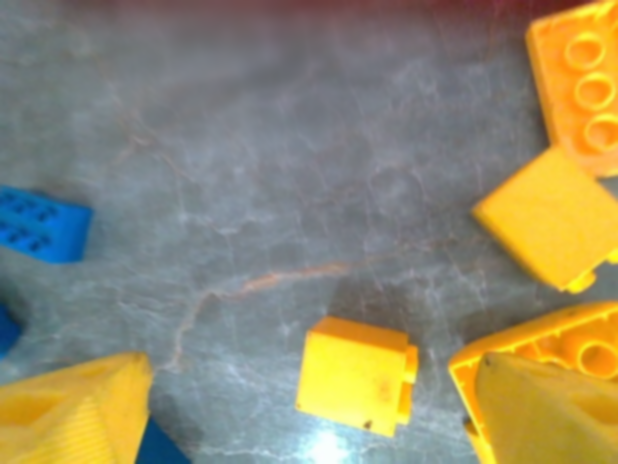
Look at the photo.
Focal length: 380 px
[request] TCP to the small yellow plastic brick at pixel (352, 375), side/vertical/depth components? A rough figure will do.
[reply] right: 1cm, down: 4cm, forward: 3cm
